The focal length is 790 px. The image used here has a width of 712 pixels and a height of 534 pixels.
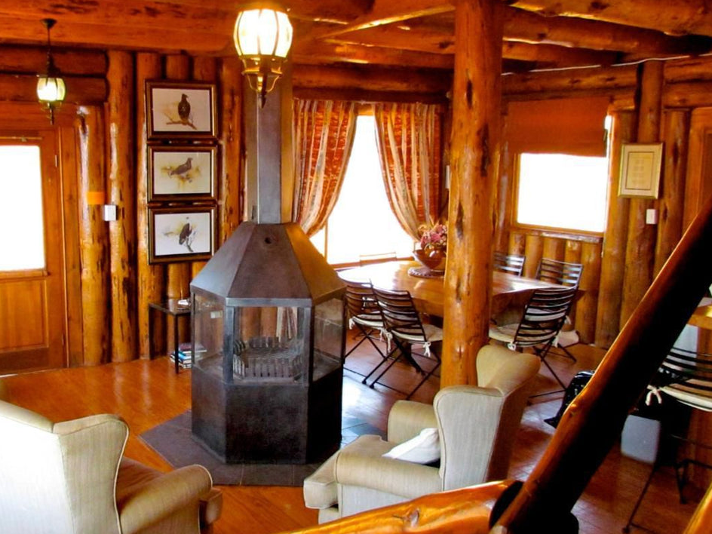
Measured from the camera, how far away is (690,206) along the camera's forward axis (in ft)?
23.1

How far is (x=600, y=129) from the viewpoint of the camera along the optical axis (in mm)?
7664

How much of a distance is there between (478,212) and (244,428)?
186 cm

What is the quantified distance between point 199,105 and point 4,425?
14.5 feet

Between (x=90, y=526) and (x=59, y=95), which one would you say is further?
(x=59, y=95)

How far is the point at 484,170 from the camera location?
4.16 meters

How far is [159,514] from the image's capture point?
301 cm

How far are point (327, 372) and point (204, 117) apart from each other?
9.59 feet

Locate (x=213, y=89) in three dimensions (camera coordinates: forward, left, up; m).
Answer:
(6.76, 1.23, 1.53)

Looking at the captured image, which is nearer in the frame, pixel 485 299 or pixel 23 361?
pixel 485 299

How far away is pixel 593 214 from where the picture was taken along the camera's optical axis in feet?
26.1

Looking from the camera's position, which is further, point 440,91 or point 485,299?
point 440,91

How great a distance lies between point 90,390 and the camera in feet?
19.5

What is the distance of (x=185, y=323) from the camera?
706 cm

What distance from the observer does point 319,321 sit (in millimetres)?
5047

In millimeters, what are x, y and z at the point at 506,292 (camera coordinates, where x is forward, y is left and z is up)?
(6246, -1156, -197)

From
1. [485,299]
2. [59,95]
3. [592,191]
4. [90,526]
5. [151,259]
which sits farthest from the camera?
[592,191]

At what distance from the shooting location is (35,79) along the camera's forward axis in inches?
237

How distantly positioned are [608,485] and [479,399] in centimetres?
178

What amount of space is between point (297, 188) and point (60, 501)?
5676mm

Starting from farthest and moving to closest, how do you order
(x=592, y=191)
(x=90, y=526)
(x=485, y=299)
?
(x=592, y=191) > (x=485, y=299) > (x=90, y=526)

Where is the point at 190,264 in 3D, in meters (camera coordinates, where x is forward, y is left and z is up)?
(6.93, 1.47, 0.02)

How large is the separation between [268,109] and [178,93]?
1968 millimetres
